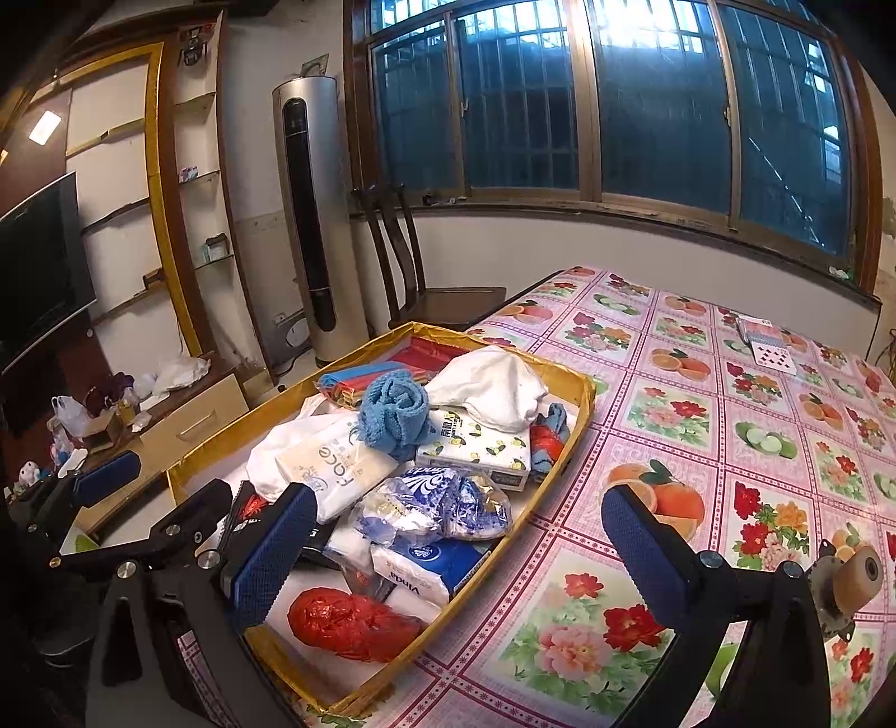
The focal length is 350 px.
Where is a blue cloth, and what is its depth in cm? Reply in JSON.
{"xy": [393, 415], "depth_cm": 19.7}
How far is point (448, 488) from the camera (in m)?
0.18
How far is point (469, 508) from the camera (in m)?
0.17
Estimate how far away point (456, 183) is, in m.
1.57
